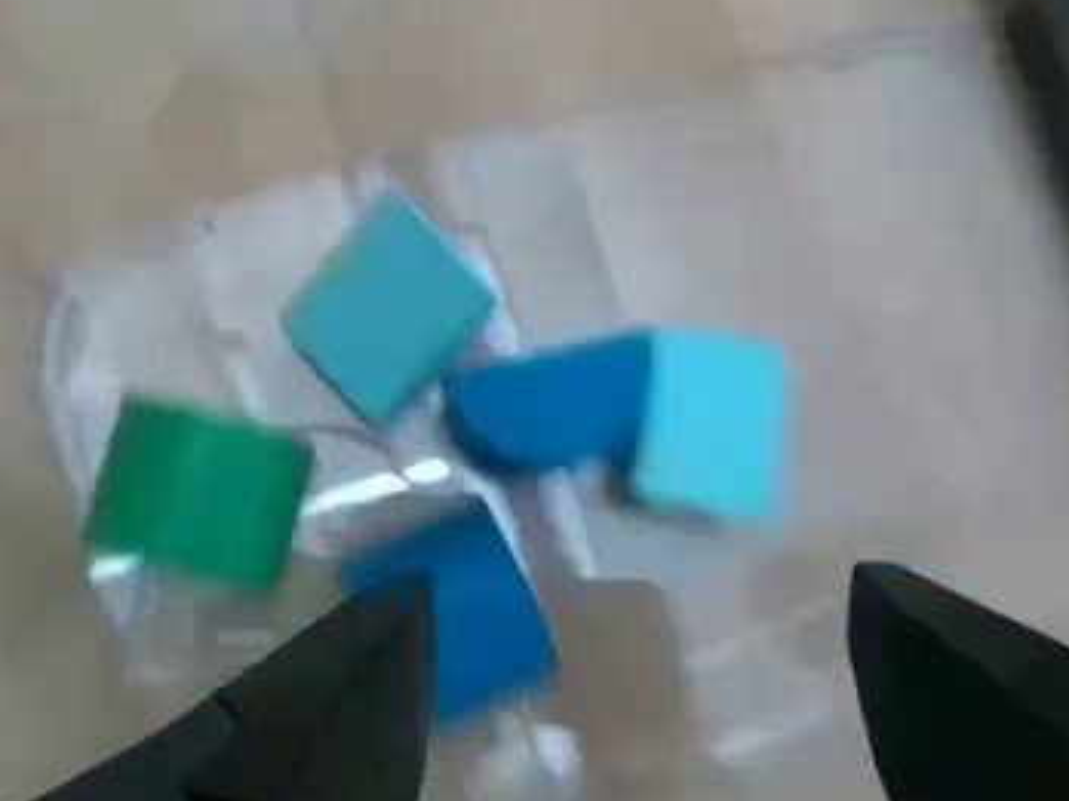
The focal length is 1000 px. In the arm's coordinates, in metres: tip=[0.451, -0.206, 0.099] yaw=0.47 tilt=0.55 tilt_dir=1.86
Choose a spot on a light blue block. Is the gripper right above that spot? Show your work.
Light blue block: at (391, 308)
Going straight down, the gripper lands at: (552, 613)
Error right in the image ≈ -0.032 m
Error up in the image ≈ 0.058 m
Image right, in the arm's axes = (cos(yaw), sin(yaw)) = (cos(0.47), sin(0.47)) = (0.892, 0.453)
Image up, in the arm's axes = (-sin(yaw), cos(yaw)) = (-0.453, 0.892)
Move = error right · image right + error up · image up = -0.032 · (0.892, 0.453) + 0.058 · (-0.453, 0.892) = (-0.055, 0.037) m
Target = tip + move = (0.451, -0.206) + (-0.055, 0.037) = (0.396, -0.169) m
Length of the move = √((-0.055)² + 0.037²) = 0.066 m
Lined up (within 0.02 m)? 0.066 ≥ 0.02, so no
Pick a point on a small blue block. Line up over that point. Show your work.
Small blue block: at (493, 633)
Going straight down, the gripper lands at: (552, 613)
Error right in the image ≈ -0.012 m
Error up in the image ≈ -0.003 m
Image right, in the arm's axes = (cos(yaw), sin(yaw)) = (cos(0.47), sin(0.47)) = (0.892, 0.453)
Image up, in the arm's axes = (-sin(yaw), cos(yaw)) = (-0.453, 0.892)
Move = error right · image right + error up · image up = -0.012 · (0.892, 0.453) + (-0.003) · (-0.453, 0.892) = (-0.009, -0.008) m
Target = tip + move = (0.451, -0.206) + (-0.009, -0.008) = (0.442, -0.214) m
Length of the move = √((-0.009)² + (-0.008)²) = 0.012 m
Lined up before moving (within 0.02 m)? 0.012 < 0.02, so yes
